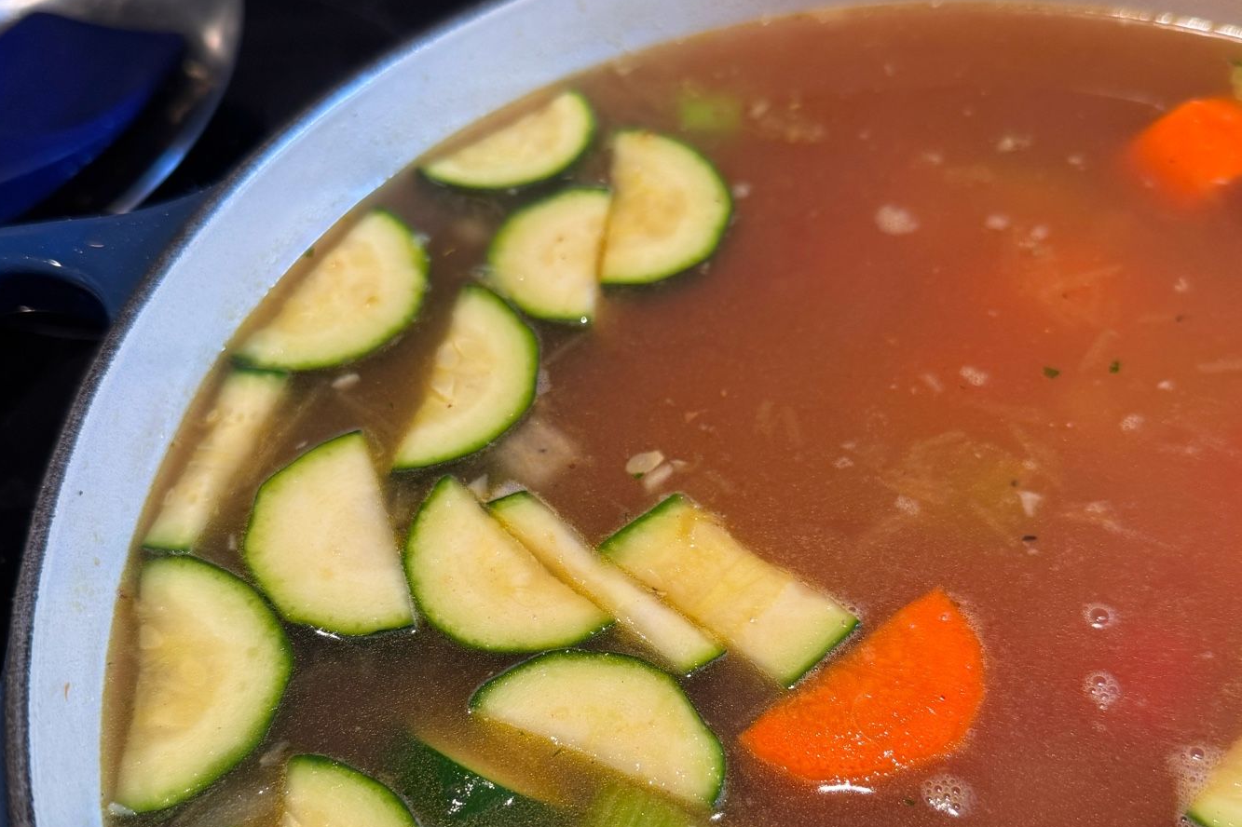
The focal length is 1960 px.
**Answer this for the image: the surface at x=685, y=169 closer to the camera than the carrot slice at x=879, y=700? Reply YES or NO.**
NO

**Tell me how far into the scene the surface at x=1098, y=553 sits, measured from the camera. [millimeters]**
318 mm from the camera.

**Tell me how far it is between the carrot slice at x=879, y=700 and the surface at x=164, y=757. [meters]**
Straight line: 0.109 m.

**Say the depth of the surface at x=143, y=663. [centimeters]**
30.8 cm from the camera.

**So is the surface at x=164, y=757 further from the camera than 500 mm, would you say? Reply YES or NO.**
NO

